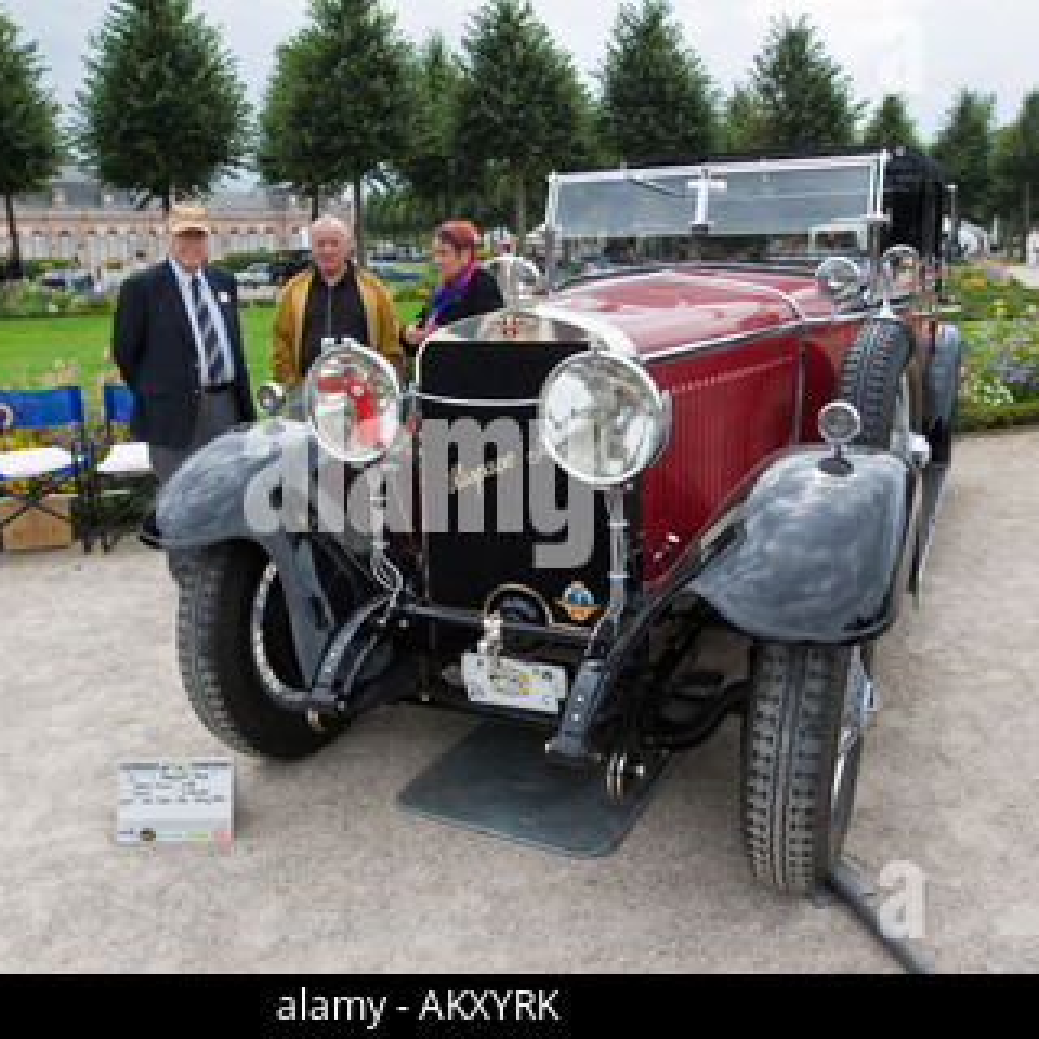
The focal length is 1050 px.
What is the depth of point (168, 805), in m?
3.039
